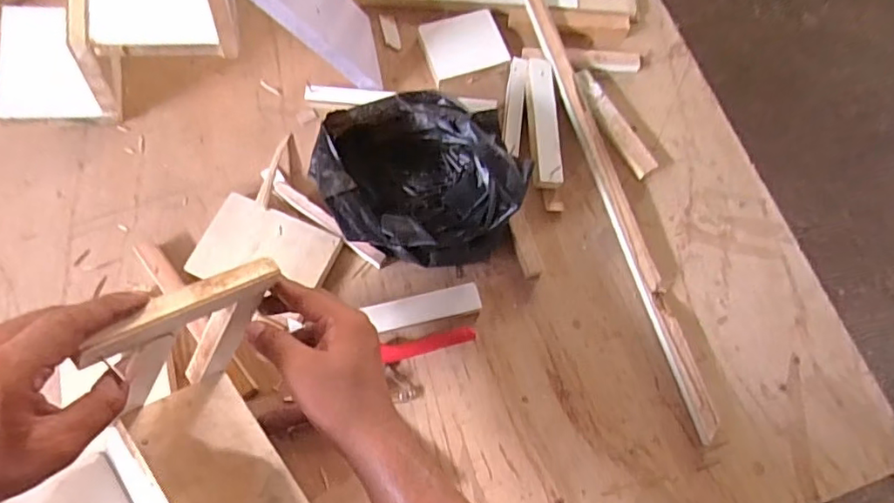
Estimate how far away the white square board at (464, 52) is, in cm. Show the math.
Endpoints: (425, 56), (500, 31)
Real span ≈ 9.1 cm
Apparent span = √((500 − 425)² + (56 − 31)²) = 79 px
Focal length ≈ 580 px
Depth = focal length × real span / apparent span = 580 × 9.1 / 79 = 66.8 cm
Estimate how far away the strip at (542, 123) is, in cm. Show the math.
Endpoints: (536, 58), (549, 188)
Real span ≈ 14.3 cm
Apparent span = √((549 − 536)² + (188 − 58)²) = 131 px
Depth = focal length × real span / apparent span = 580 × 14.3 / 131 = 63.3 cm
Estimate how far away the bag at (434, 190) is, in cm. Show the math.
Endpoints: (309, 173), (531, 173)
Real span ≈ 21.8 cm
Apparent span = 531 − 309 = 222 px
Depth = focal length × real span / apparent span = 580 × 21.8 / 222 = 57.0 cm
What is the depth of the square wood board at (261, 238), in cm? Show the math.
Endpoints: (205, 230), (323, 281)
Real span ≈ 12.9 cm
Apparent span = √((323 − 205)² + (281 − 230)²) = 129 px
Depth = focal length × real span / apparent span = 580 × 12.9 / 129 = 58.0 cm
